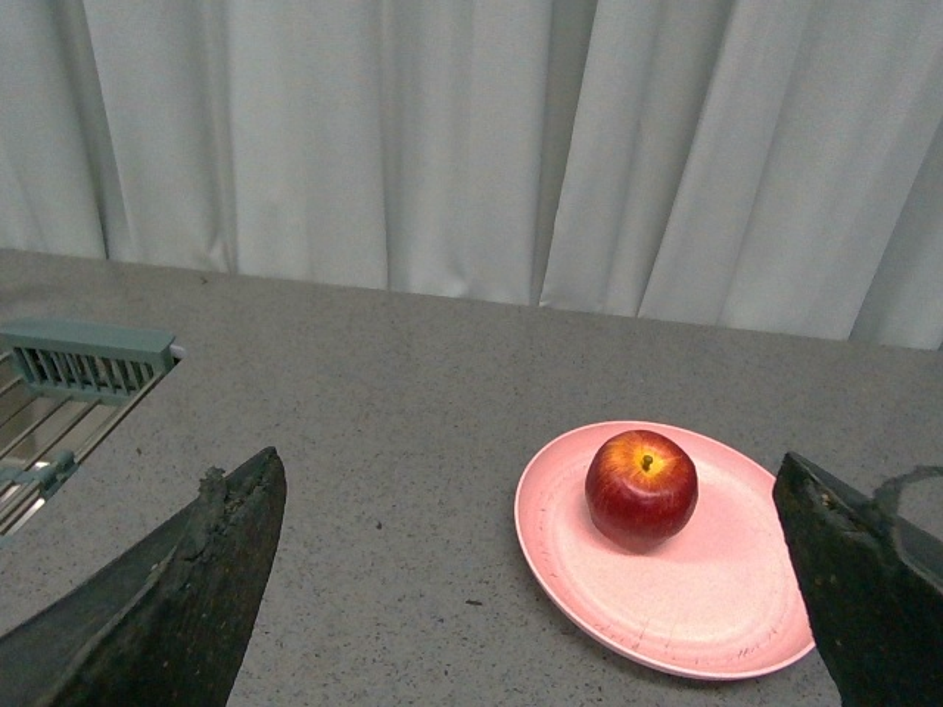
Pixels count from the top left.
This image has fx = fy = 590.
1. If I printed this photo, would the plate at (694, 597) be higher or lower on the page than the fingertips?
lower
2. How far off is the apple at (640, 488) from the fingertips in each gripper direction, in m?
0.106 m to the right, then 0.209 m down, then 0.226 m forward
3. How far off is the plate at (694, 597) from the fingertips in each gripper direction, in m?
0.145 m to the right, then 0.277 m down, then 0.190 m forward
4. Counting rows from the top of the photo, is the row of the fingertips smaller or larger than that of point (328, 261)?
larger
